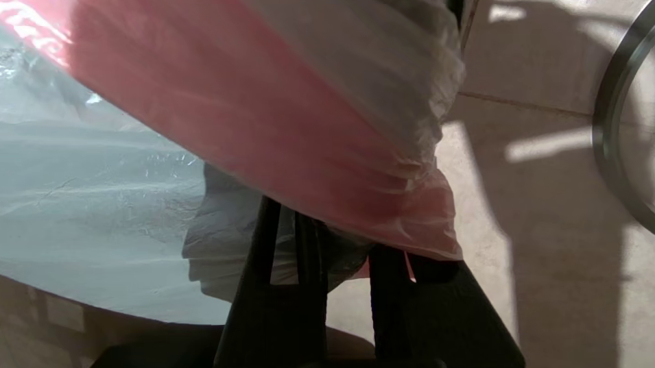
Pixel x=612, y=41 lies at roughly 11.9 in from the camera.
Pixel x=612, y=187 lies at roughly 14.1 in from the camera.
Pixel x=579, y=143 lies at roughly 13.6 in from the camera.
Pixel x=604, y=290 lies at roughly 16.2 in from the camera.
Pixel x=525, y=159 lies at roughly 14.3 in from the camera.
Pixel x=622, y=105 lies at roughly 12.7 in from the camera.
